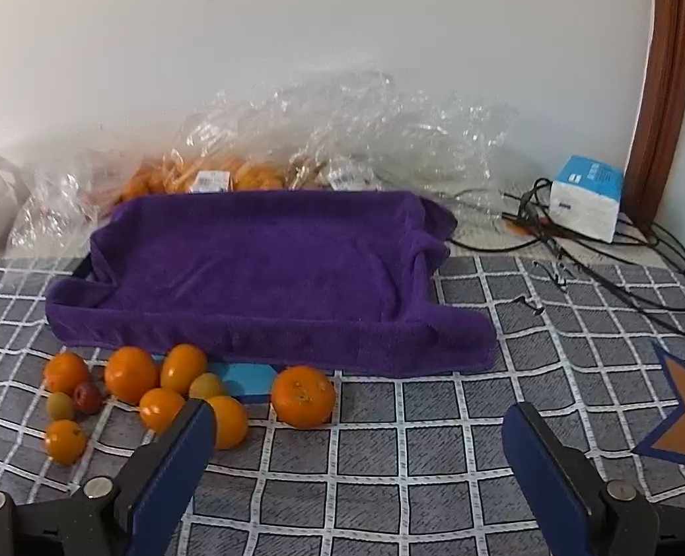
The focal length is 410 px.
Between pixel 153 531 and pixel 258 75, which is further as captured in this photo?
pixel 258 75

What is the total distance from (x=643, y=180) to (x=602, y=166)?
0.389ft

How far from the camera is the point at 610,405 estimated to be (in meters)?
0.240

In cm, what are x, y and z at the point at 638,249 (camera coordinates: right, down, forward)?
(37.6, -4.1, 41.9)

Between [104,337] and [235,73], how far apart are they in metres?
0.402

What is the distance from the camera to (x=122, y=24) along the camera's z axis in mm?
459

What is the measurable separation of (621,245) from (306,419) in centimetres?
42.9

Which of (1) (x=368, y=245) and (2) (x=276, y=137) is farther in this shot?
(2) (x=276, y=137)

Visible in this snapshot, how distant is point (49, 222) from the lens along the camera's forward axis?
422 millimetres

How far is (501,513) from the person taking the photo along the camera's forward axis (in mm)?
192

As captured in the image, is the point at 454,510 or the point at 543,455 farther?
the point at 454,510

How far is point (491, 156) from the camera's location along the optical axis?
476 millimetres

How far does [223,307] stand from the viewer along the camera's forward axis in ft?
1.110

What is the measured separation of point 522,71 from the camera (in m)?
0.478

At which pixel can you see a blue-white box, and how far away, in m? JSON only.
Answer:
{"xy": [586, 200], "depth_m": 0.409}

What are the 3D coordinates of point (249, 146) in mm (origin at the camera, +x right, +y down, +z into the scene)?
(-124, -174, 512)

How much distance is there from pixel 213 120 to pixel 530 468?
535mm

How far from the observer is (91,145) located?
1.881 feet
